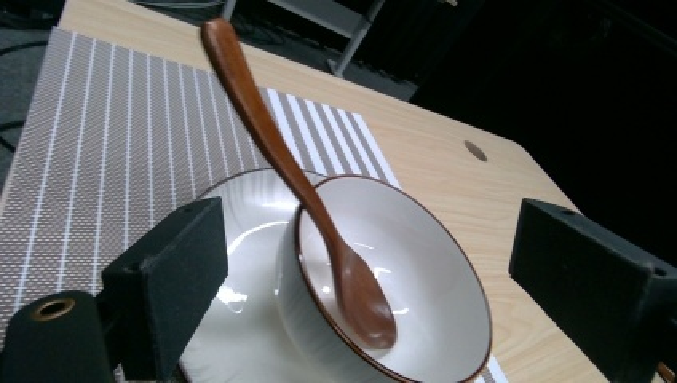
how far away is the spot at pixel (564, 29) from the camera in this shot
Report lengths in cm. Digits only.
150.1
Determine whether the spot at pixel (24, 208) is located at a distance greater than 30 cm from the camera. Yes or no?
no
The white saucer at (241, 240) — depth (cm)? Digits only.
21.1
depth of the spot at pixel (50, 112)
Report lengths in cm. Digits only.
21.5
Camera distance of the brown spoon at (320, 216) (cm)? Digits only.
15.7
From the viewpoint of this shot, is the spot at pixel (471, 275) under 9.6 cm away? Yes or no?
no
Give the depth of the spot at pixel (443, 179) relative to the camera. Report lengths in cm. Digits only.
44.3
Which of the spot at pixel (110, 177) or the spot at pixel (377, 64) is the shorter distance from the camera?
spot at pixel (110, 177)
